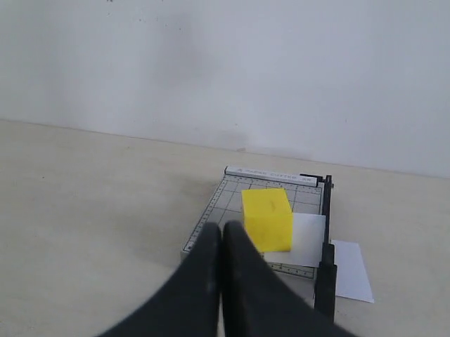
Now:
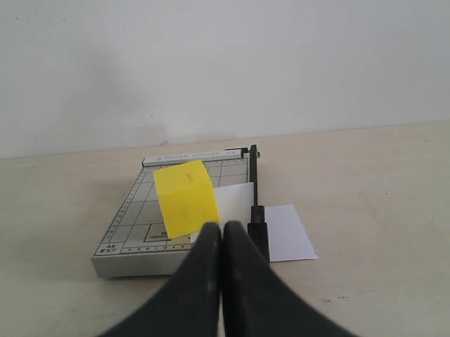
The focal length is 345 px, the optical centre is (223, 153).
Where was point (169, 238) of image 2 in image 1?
hidden
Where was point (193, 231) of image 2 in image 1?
[266, 251]
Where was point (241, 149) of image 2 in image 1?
[316, 178]
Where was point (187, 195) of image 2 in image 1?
[269, 221]
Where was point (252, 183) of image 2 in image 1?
[325, 217]
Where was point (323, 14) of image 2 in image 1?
[427, 64]
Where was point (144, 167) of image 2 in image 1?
[226, 174]
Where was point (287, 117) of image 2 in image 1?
[366, 151]
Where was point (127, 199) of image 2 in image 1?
[211, 203]
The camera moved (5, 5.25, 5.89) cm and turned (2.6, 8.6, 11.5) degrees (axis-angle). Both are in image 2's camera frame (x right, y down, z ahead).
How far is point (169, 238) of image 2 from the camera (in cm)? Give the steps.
Same point in image 1: hidden, so can't triangulate
Estimated depth ≈ 39.2 cm
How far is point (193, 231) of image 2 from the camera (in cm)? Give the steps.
Same point in image 1: (266, 251)
Lens distortion: small
Without the rotation = (266, 251) rotated by (-2.6, -8.6, -11.5) degrees = (235, 261)
Parallax in x = 235 − 193 = 42 px
Pixels from centre = 235 − 223 = 12 px
Depth = (focal length × move right − pixels from centre × move ahead) ÷ parallax = (345 × 5 − 12 × 5.89) ÷ 42 = (1725 − 70.68) ÷ 42 = 1654.32 ÷ 42 = 39.4 cm
